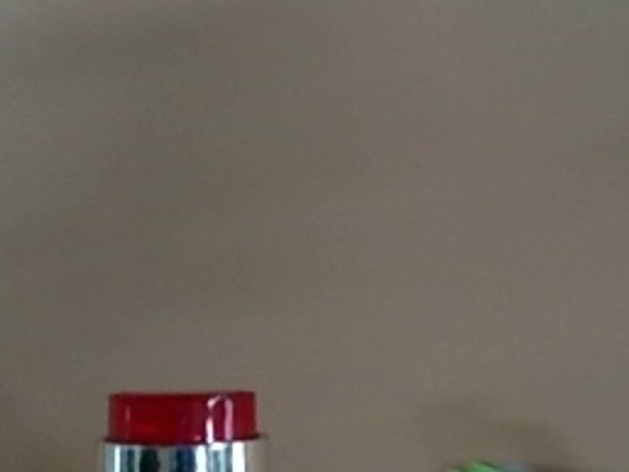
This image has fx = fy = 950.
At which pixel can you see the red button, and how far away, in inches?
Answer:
182,453, 5.5 inches
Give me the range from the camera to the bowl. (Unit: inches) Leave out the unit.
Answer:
Not in frame
